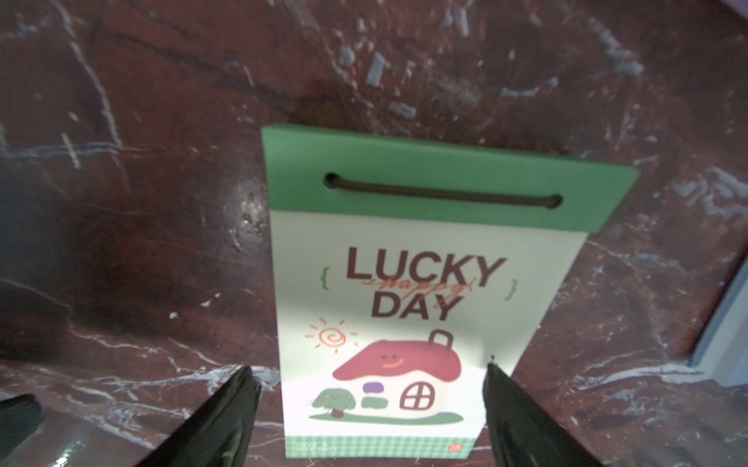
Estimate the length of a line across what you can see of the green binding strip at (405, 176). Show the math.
Actual size ≈ 9.3 cm
Edge pixels: (266, 166), (626, 192)
Size in the image = sqrt((626 - 266)^2 + (192 - 166)^2) = 361 px
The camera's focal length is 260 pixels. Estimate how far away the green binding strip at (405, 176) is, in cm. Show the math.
Distance = focal length * actual size / size in the image = 260 * 9.3 / 361 = 6.7 cm
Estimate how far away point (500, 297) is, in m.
0.09
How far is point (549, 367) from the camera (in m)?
0.13
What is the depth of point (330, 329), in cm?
9.1
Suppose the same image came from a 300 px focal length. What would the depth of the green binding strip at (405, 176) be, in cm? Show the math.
Distance = focal length * actual size / size in the image = 300 * 9.3 / 361 = 7.7 cm
